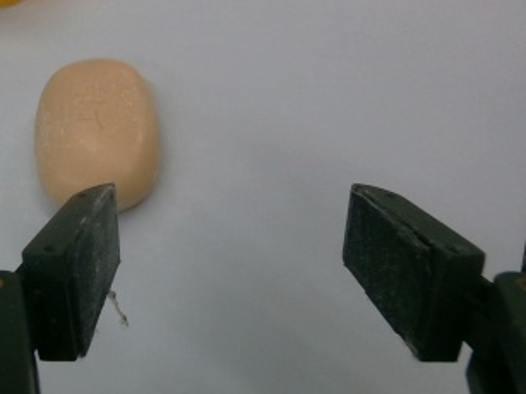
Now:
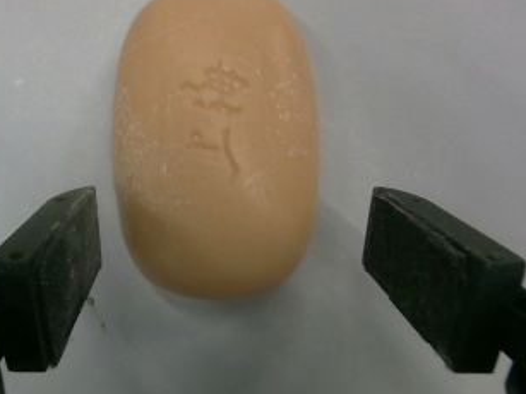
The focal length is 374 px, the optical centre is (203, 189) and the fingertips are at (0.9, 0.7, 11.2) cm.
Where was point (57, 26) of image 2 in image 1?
[16, 90]
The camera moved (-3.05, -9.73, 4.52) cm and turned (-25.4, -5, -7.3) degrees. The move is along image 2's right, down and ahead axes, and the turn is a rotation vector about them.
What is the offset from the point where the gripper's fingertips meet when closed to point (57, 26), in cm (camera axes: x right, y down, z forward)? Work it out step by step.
Match in image 1: (16, 90)
Lens distortion: small
With the camera's turn undone = (16, 90) rotated by (25.4, 5, 7.3) degrees = (40, -146)
Disparity in y = -146 - 26 = -172 px
Pixels from centre = -146 - 189 = -335 px
Depth = (focal length * move down - pixels from centre * move ahead) / disparity = (374 * (-9.73) - (-335) * 4.52) / (-172) = (-3639.02 - (-1514.2)) / (-172) = -2124.82 / (-172) = 12.4 cm
Right of the camera = (x - centre x) * depth / focal length = (57 - 203) * 12.4 / 374 = -4.8 cm
Down from the camera = (y - centre y) * depth / focal length = (26 - 189) * 12.4 / 374 = -5.4 cm
From the fingertips = (right, down, depth) - fingertips = (-4.8, -5.4, 12.4) - (0.9, 0.7, 11.2) = (-5.7, -6.1, 1.2) cm
Would closing now pinch that exact spot? no
